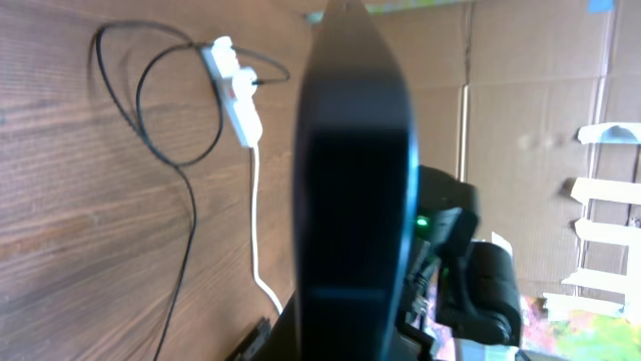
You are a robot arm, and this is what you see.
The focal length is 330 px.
Of the two, the spot at (515, 217) and the spot at (20, 216), which is closest to the camera? Reply in plain English.
The spot at (20, 216), it seems.
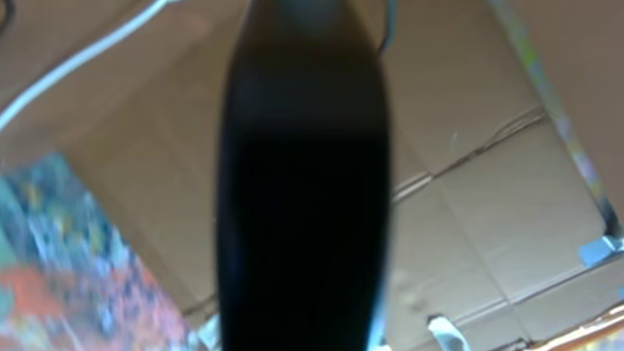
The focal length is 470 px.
Of the two, the spot at (129, 343) and the spot at (620, 71), which is closest to the camera? Reply in plain English.
The spot at (620, 71), it seems.
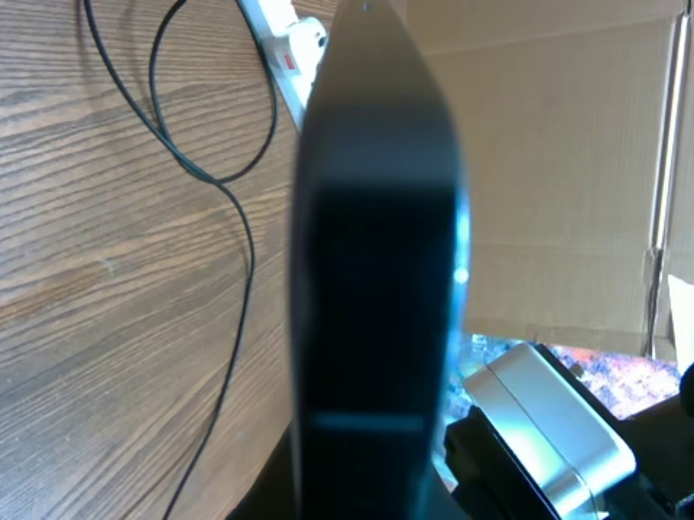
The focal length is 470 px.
Of the two, the spot at (139, 266) and the spot at (253, 283), which is closest to the camera? Reply in plain English.
The spot at (139, 266), it seems.
